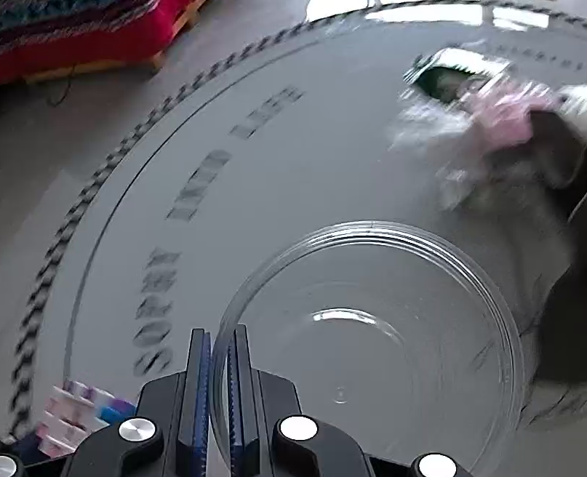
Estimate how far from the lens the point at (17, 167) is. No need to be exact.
123 centimetres

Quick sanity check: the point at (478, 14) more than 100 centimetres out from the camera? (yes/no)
No

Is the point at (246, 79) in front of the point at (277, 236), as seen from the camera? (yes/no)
No

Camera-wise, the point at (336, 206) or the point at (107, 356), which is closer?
The point at (107, 356)

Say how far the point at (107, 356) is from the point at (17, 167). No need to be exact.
125 centimetres

